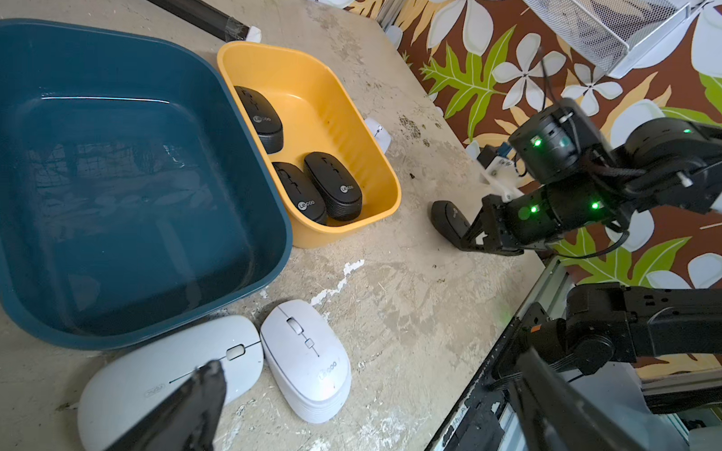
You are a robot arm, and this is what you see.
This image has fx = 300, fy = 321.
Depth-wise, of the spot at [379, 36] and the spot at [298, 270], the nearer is the spot at [298, 270].
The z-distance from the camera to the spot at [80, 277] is 23.0 cm.
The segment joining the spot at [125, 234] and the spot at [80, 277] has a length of 4.0 cm.
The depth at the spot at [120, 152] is 28.2 cm.
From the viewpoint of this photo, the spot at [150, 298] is 24.7 cm away.
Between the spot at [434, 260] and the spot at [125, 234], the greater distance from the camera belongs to the spot at [434, 260].
